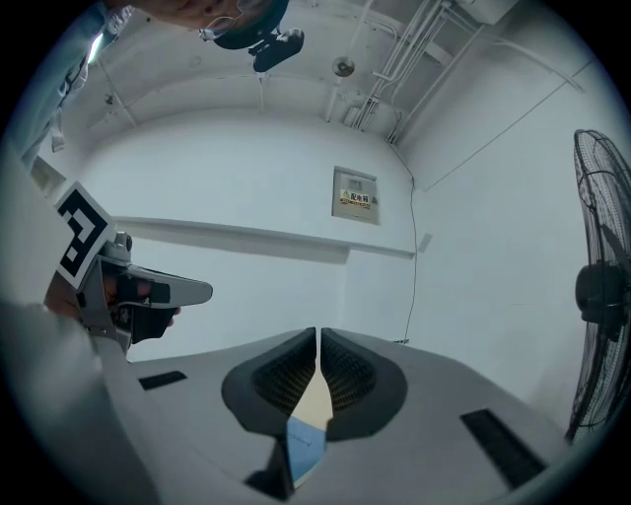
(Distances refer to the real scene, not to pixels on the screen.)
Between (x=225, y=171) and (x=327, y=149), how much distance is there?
1024mm

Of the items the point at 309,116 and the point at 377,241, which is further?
the point at 309,116

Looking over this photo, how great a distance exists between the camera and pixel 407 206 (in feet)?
4.679

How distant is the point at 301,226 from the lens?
110.7 centimetres

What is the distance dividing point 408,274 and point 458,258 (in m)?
0.474

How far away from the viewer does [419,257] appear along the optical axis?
1344 mm

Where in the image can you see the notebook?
(303,448)

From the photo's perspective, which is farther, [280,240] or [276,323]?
[280,240]

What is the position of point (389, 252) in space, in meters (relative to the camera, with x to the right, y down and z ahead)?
(0.644, -0.001, 1.298)

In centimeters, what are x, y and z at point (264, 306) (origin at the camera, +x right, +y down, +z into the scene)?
(-42.6, 40.9, 107.0)

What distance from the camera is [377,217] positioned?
4.406ft

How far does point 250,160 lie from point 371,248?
133.3 centimetres

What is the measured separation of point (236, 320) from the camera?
99.6 centimetres

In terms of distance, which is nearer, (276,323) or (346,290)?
(276,323)

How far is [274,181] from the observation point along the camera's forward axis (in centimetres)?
114.6

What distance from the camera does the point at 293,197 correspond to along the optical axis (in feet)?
3.771

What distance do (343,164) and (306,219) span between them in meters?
0.762

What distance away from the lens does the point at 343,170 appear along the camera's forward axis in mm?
1377

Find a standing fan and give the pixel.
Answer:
(601, 287)
